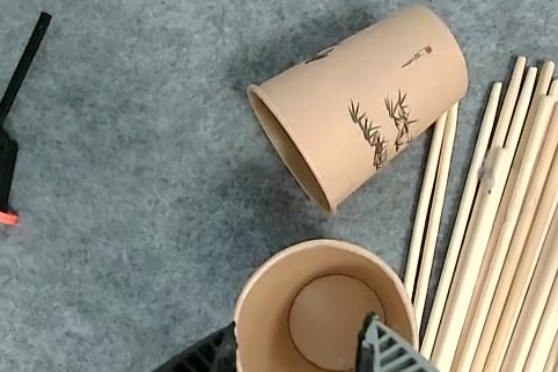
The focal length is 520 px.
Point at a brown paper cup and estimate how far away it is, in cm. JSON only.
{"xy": [339, 112], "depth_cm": 22.8}
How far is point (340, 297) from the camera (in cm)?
28.4
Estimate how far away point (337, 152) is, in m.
0.230
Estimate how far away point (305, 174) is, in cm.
29.1
